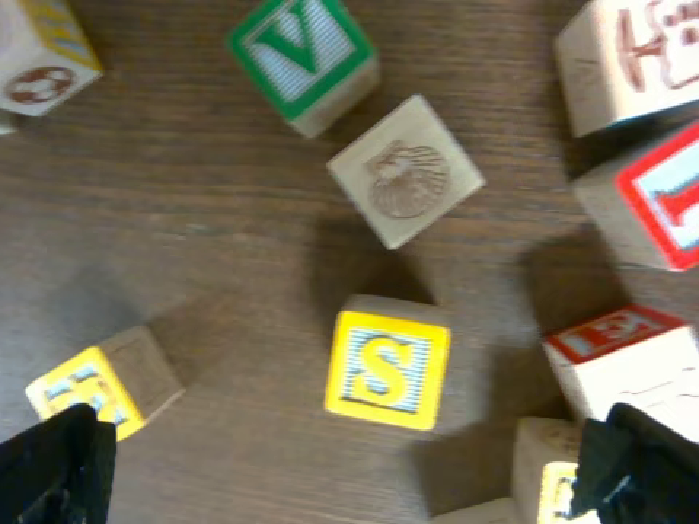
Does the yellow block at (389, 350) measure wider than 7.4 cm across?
no
